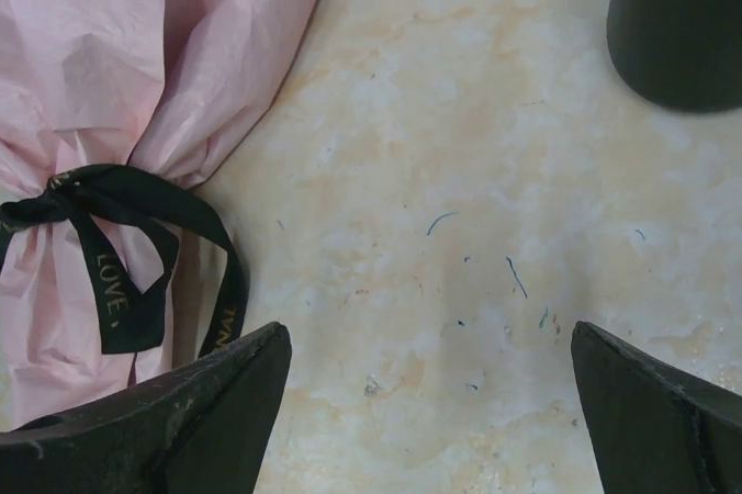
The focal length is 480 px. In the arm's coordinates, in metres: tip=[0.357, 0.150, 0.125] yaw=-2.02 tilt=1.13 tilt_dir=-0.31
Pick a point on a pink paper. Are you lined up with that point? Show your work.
Pink paper: at (123, 81)
Where the gripper would land if lowered vertically: (491, 352)
Error right in the picture ≈ -0.189 m
Error up in the picture ≈ 0.146 m
Picture right, in the arm's axes = (cos(yaw), sin(yaw)) = (cos(-2.02), sin(-2.02)) = (-0.434, -0.901)
Picture up, in the arm's axes = (-sin(yaw), cos(yaw)) = (0.901, -0.434)
Move = error right × picture right + error up × picture up = -0.189 × (-0.434, -0.901) + 0.146 × (0.901, -0.434) = (0.214, 0.107) m
New position = tip + move = (0.357, 0.150) + (0.214, 0.107) = (0.571, 0.257) m
Length of the move = √(0.214² + 0.107²) = 0.239 m
Lined up (within 0.02 m)? 0.239 ≥ 0.02, so no
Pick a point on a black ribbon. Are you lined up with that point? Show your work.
Black ribbon: at (114, 192)
Where the gripper would land if lowered vertically: (491, 352)
Error right in the picture ≈ -0.207 m
Error up in the picture ≈ 0.090 m
Picture right, in the arm's axes = (cos(yaw), sin(yaw)) = (cos(-2.02), sin(-2.02)) = (-0.434, -0.901)
Picture up, in the arm's axes = (-sin(yaw), cos(yaw)) = (0.901, -0.434)
Move = error right × picture right + error up × picture up = -0.207 × (-0.434, -0.901) + 0.090 × (0.901, -0.434) = (0.171, 0.147) m
New position = tip + move = (0.357, 0.150) + (0.171, 0.147) = (0.528, 0.297) m
Length of the move = √(0.171² + 0.147²) = 0.225 m
Lined up (within 0.02 m)? 0.225 ≥ 0.02, so no
